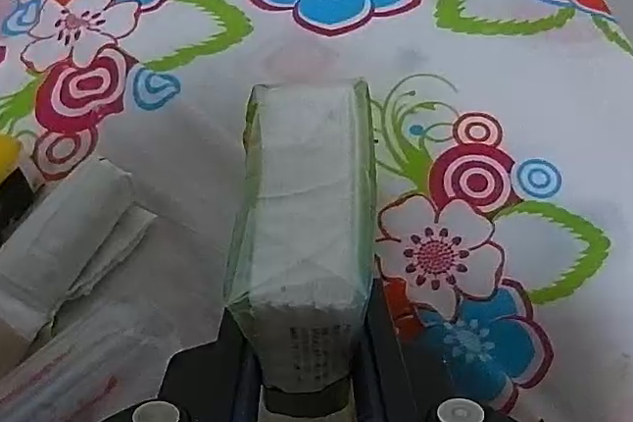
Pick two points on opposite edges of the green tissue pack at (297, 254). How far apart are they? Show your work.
True size ~ 2.4 cm
Endpoints: (232, 247), (374, 264)
Size in pixels = sqrt((374 - 232)**2 + (264 - 247)**2) = 143 px
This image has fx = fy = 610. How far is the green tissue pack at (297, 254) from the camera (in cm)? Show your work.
Depth = focal length * true size / size in pixels = 610 * 2.4 / 143 = 10.2 cm
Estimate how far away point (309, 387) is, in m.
0.11
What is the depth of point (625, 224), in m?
0.17
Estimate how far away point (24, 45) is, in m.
0.29
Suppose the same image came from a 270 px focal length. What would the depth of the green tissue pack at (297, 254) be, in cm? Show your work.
Depth = focal length * true size / size in pixels = 270 * 2.4 / 143 = 4.5 cm
